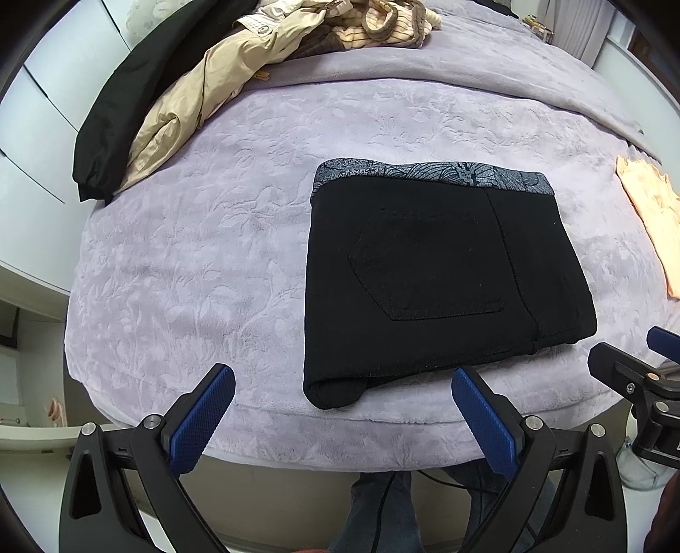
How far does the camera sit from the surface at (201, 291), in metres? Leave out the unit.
0.26
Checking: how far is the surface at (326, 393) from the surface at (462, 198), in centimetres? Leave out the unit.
20
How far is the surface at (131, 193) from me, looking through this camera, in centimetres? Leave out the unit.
32
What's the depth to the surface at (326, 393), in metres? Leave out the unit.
0.17
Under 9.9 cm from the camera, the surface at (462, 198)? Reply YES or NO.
NO
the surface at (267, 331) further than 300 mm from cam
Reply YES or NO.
NO
